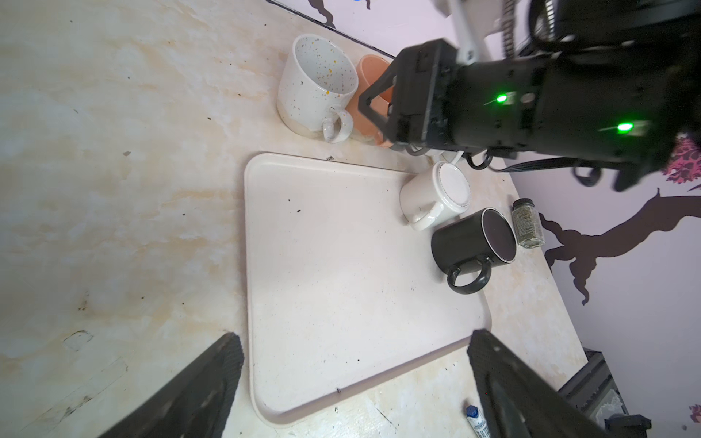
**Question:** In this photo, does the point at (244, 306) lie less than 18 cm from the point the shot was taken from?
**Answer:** no

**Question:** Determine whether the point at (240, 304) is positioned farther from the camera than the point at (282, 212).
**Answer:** no

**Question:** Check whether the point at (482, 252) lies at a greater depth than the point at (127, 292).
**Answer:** yes

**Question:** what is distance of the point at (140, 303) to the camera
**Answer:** 21.0 cm

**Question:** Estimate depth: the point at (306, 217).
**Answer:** 31.7 cm

